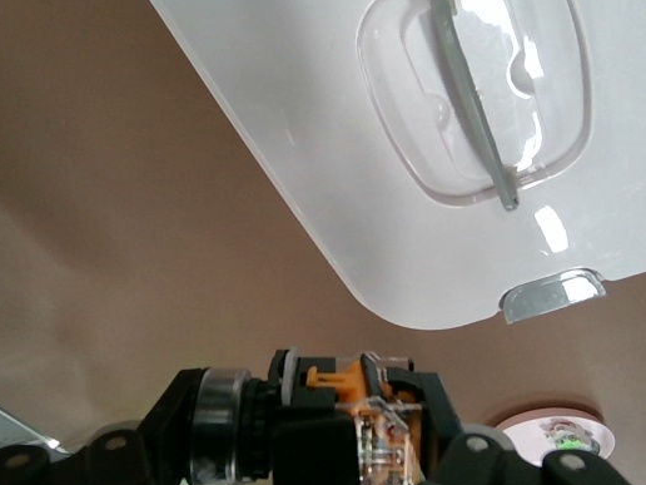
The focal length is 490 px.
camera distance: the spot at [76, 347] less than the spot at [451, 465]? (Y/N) N.
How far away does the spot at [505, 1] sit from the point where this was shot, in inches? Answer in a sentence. From where the picture was taken, the spot at [505, 1] is about 7.9 inches away.
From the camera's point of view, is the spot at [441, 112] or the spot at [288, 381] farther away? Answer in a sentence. Comparing how far the spot at [288, 381] and the spot at [441, 112] are from the camera, the farther is the spot at [441, 112].
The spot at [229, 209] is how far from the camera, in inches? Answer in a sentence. The estimated depth of the spot at [229, 209] from the camera is 18.6 inches.
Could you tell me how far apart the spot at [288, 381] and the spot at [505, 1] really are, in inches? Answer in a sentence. A string stretched from the spot at [288, 381] to the spot at [505, 1] would measure 7.0 inches.
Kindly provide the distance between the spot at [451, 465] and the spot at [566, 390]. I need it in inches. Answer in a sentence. In the real scene, the spot at [451, 465] and the spot at [566, 390] are separated by 24.5 inches, point to point.
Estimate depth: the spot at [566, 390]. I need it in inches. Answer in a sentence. The camera is separated from the spot at [566, 390] by 25.0 inches.
